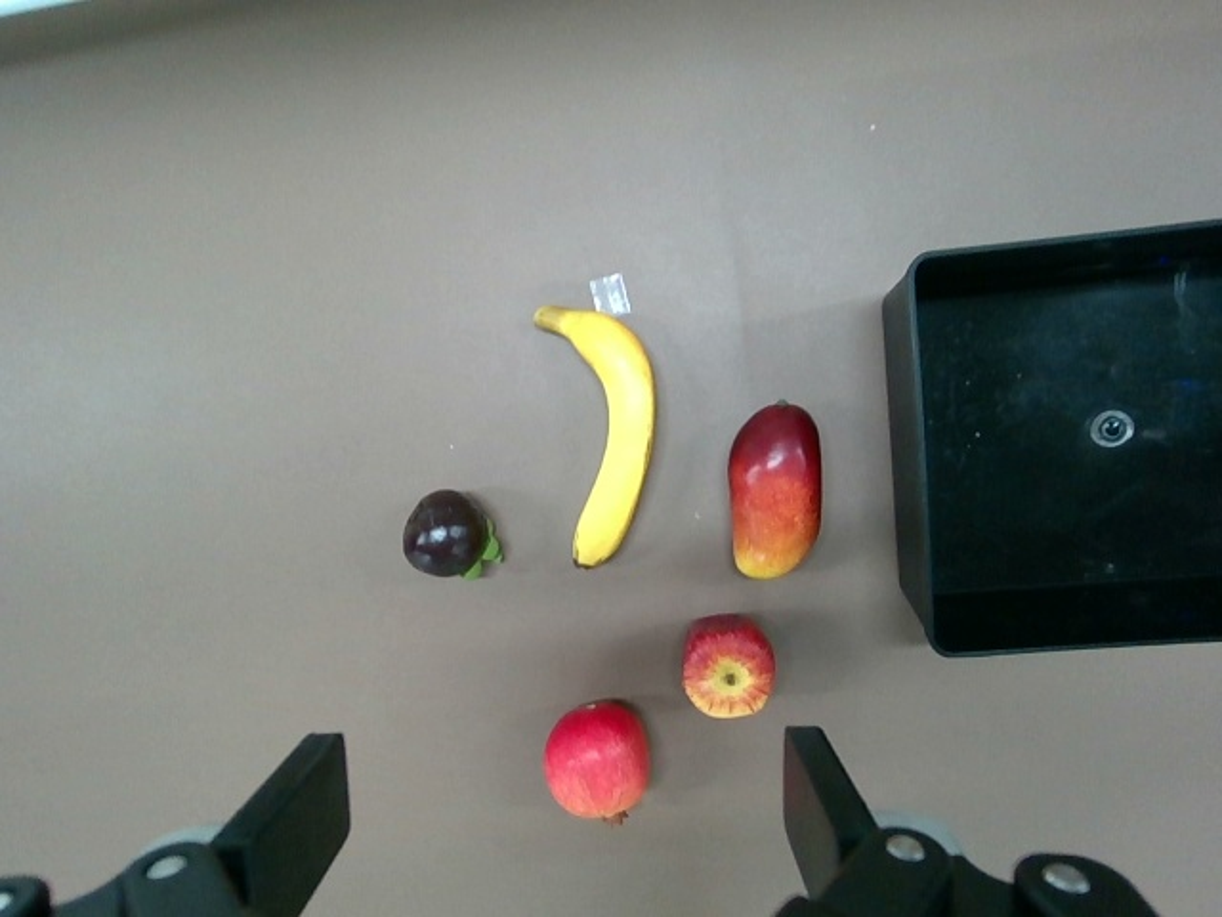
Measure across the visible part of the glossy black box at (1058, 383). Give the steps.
True size ~ 23.7 cm
Endpoints: (1050, 239), (1074, 646)
Size in the image = sqrt((1074 - 1050)**2 + (646 - 239)**2) = 408 px
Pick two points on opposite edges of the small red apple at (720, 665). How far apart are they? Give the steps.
True size ~ 6.1 cm
Endpoints: (684, 665), (774, 665)
Size in the image = 774 - 684 = 90 px
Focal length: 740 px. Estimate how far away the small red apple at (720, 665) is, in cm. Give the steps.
Distance from the camera = focal length * true size / size in the image = 740 * 6.1 / 90 = 50.2 cm
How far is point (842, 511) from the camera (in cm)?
53.6
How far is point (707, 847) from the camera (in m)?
0.571
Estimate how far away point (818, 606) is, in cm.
54.4
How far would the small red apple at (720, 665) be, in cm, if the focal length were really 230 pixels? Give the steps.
Distance from the camera = focal length * true size / size in the image = 230 * 6.1 / 90 = 15.6 cm
